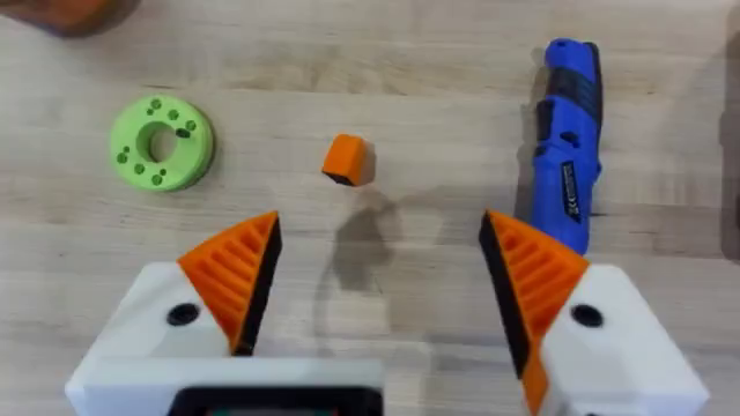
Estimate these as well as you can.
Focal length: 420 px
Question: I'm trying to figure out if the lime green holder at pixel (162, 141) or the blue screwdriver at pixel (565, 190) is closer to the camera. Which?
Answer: The blue screwdriver sits closer.

